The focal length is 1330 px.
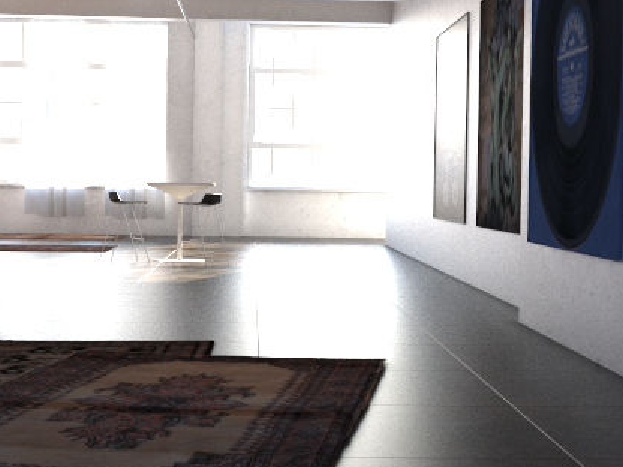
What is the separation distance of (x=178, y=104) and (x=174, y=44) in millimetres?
1049

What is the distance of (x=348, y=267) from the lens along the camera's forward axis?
15.3 metres

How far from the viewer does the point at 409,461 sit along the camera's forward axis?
15.1 feet

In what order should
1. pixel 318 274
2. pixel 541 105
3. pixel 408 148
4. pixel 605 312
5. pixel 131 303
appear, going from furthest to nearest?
pixel 408 148
pixel 318 274
pixel 131 303
pixel 541 105
pixel 605 312

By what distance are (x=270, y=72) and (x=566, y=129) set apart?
624 inches

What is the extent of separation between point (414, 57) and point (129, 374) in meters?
11.9

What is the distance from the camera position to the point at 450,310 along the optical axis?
1019 centimetres

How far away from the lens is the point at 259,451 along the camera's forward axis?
15.2ft

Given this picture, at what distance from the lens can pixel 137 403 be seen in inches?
219

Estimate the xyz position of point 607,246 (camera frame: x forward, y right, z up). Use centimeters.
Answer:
(704, 157, -7)

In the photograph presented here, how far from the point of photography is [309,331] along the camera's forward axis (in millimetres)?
8602

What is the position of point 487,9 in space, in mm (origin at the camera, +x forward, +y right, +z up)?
(12065, 1610, 2051)

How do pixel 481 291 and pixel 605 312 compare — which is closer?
pixel 605 312

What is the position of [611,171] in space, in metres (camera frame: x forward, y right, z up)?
(6.97, 1.58, 0.33)

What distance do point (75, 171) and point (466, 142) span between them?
37.1ft

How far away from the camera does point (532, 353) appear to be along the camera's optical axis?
25.0 feet

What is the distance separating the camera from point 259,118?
23535mm

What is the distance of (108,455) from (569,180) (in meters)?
4.20

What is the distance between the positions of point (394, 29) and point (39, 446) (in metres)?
16.2

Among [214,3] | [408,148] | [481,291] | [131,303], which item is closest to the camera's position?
[131,303]

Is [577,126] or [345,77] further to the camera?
[345,77]

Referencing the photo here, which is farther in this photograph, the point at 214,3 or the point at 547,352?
the point at 214,3

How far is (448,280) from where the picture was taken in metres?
13.4
